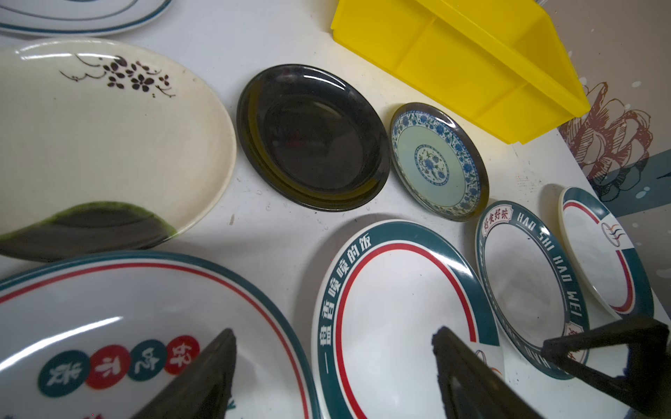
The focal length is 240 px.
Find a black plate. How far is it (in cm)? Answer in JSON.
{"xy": [311, 128], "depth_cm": 23.4}
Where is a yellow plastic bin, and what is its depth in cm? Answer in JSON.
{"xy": [481, 54], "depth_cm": 28.4}
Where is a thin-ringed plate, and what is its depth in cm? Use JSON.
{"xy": [529, 281], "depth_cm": 28.8}
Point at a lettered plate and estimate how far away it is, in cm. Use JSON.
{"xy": [402, 287], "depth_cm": 21.6}
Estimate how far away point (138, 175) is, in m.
0.162
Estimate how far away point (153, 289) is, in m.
0.133
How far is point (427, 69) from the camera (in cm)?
31.4
